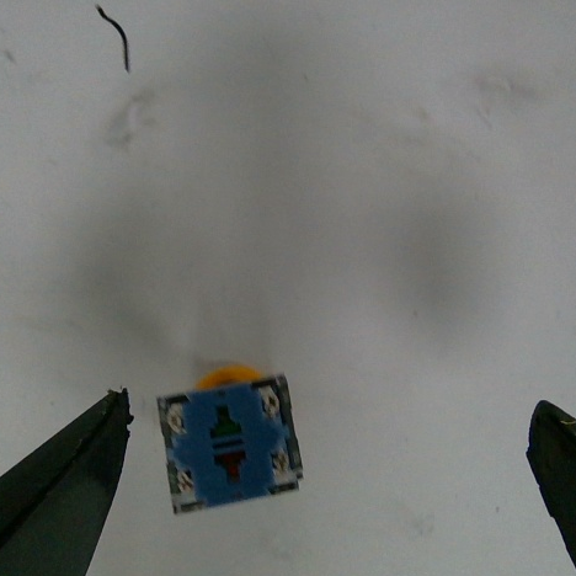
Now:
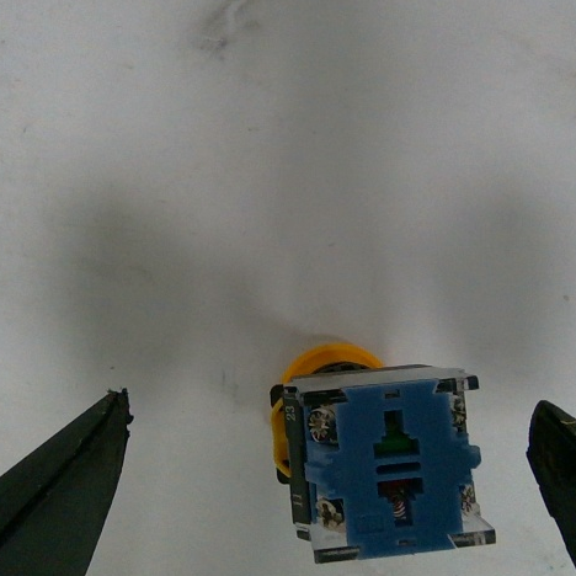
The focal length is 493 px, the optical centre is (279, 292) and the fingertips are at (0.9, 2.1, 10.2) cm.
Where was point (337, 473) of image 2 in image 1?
[185, 451]
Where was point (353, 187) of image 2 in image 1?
[238, 243]
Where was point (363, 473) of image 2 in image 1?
[203, 450]
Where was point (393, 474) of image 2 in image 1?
[225, 449]
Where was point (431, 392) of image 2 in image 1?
[247, 390]
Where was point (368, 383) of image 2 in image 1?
[209, 388]
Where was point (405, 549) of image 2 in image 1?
[235, 499]
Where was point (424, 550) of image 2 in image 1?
[248, 498]
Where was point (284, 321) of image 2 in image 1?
[190, 353]
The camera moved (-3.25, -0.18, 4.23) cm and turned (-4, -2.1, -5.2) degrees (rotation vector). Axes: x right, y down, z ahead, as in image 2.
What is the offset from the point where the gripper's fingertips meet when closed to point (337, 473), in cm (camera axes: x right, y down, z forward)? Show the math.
Same point in image 1: (185, 451)
Lens distortion: small
Corrected for the turn = (185, 451) rotated by (4, 2.1, 5.2) degrees = (193, 405)
Parallax in x = 193 - 337 = -144 px
Pixels from centre = 193 - 279 = -86 px
Depth = (focal length * move right - pixels from centre * move ahead) / parallax = (493 * (-3.25) - (-86) * 4.23) / (-144) = (-1602.25 - (-363.78)) / (-144) = -1238.47 / (-144) = 8.6 cm
Right of the camera = (x - centre x) * depth / focal length = (337 - 279) * 8.6 / 493 = 1.0 cm
Down from the camera = (y - centre y) * depth / focal length = (473 - 292) * 8.6 / 493 = 3.2 cm
From the fingertips = (right, down, depth) - fingertips = (1.0, 3.2, 8.6) - (0.9, 2.1, 10.2) = (0.1, 1.1, -1.6) cm
Would the fingertips close on that exact spot? yes
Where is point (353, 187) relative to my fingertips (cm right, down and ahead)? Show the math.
Same point in image 1: (238, 243)
Lens distortion: small
Corrected for the turn = (238, 243) rotated by (4, 2.1, 5.2) degrees = (262, 205)
Parallax in x = 262 - 353 = -91 px
Pixels from centre = 262 - 279 = -17 px
Depth = (focal length * move right - pixels from centre * move ahead) / parallax = (493 * (-3.25) - (-17) * 4.23) / (-91) = (-1602.25 - (-71.91)) / (-91) = -1530.34 / (-91) = 16.8 cm
Right of the camera = (x - centre x) * depth / focal length = (353 - 279) * 16.8 / 493 = 2.5 cm
Down from the camera = (y - centre y) * depth / focal length = (187 - 292) * 16.8 / 493 = -3.6 cm
From the fingertips = (right, down, depth) - fingertips = (2.5, -3.6, 16.8) - (0.9, 2.1, 10.2) = (1.6, -5.7, 6.6) cm
Would the fingertips close on that exact spot? no
